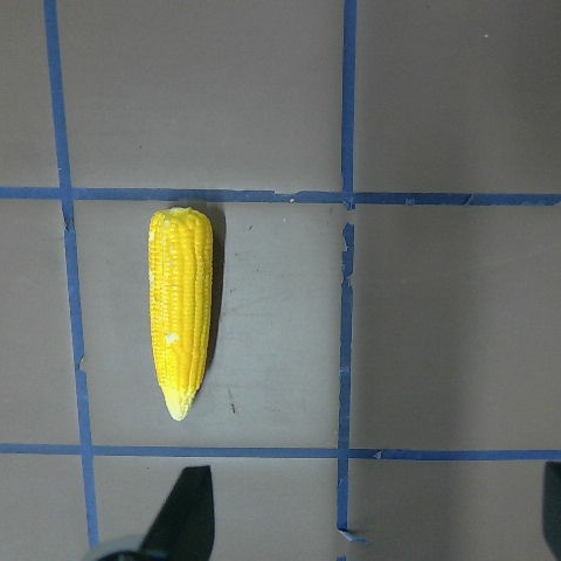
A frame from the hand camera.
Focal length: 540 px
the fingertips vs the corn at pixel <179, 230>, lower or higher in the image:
Lower.
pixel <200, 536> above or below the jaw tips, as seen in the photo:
Below.
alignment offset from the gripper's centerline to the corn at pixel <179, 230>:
Left: 13.3 cm and up: 6.8 cm.
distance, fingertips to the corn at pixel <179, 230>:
30.7 cm.
